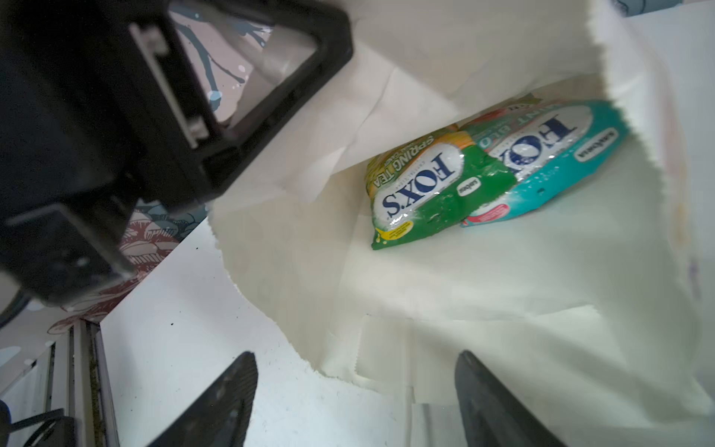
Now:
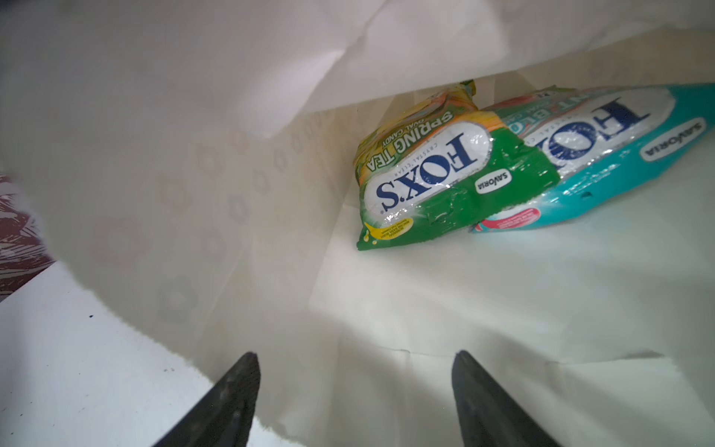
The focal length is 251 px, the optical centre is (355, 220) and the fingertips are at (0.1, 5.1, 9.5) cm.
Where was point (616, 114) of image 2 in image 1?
[554, 129]
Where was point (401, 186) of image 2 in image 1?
[401, 196]
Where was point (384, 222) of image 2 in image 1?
[390, 226]
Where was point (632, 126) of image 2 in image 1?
[565, 137]
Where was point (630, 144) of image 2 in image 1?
[566, 150]
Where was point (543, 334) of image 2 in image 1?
[512, 297]
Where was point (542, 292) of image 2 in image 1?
[513, 271]
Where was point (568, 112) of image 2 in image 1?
[522, 128]
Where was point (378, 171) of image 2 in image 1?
[382, 186]
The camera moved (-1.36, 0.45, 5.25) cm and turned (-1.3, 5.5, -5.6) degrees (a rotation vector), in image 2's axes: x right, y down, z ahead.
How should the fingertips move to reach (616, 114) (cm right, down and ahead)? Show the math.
Same point in image 1: (554, 129)
Lens distortion: small
Corrected for the turn = (554, 129) rotated by (1.3, -5.5, 5.6) degrees = (526, 147)
Disparity in x = 526 - 616 = -90 px
Pixels from centre = 526 - 355 = 171 px
Depth = (focal length * move right - pixels from centre * move ahead) / disparity = (251 * (-1.36) - 171 * 5.25) / (-90) = (-341.36 - 897.75) / (-90) = -1239.11 / (-90) = 13.8 cm
Right of the camera: about 14.4 cm
Down from the camera: about -5.4 cm
From the fingertips = (right, down, depth) - fingertips = (14.4, -5.4, 13.8) - (0.1, 5.1, 9.5) = (14.3, -10.5, 4.3) cm
Would the fingertips close on that exact spot? no
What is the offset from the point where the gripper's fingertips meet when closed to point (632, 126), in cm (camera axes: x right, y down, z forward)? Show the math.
Same point in image 1: (565, 137)
Lens distortion: small
Corrected for the turn = (565, 137) rotated by (1.3, -5.5, 5.6) degrees = (535, 155)
Disparity in x = 535 - 632 = -97 px
Pixels from centre = 535 - 355 = 180 px
Depth = (focal length * move right - pixels from centre * move ahead) / disparity = (251 * (-1.36) - 180 * 5.25) / (-97) = (-341.36 - 945) / (-97) = -1286.36 / (-97) = 13.3 cm
Right of the camera: about 14.7 cm
Down from the camera: about -4.7 cm
From the fingertips = (right, down, depth) - fingertips = (14.7, -4.7, 13.3) - (0.1, 5.1, 9.5) = (14.6, -9.8, 3.8) cm
Would the fingertips close on that exact spot? no
